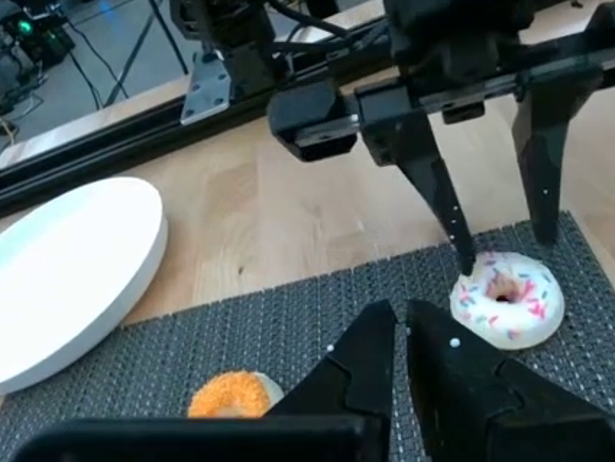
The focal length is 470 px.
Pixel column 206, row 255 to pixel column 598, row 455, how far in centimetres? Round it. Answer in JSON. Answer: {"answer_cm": 31}
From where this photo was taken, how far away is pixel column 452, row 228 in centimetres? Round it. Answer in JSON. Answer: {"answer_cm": 20}
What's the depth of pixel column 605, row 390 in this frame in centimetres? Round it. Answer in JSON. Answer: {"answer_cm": 18}
